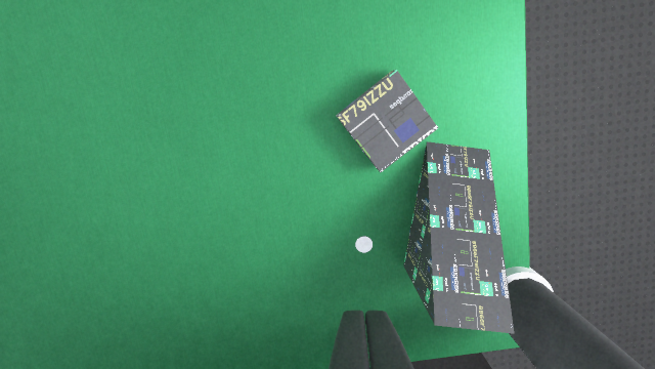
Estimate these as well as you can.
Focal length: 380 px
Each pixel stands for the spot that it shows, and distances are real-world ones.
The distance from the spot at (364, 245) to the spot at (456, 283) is 137 millimeters.
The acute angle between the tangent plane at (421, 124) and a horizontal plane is 0 deg.
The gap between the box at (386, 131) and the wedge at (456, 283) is 13 millimeters.
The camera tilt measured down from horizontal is 78 deg.
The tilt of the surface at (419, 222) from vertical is 0 deg.
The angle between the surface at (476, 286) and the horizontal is 40 deg.
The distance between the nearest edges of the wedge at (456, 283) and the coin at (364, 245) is 46 millimeters.
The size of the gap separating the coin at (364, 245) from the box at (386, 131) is 91 millimeters.
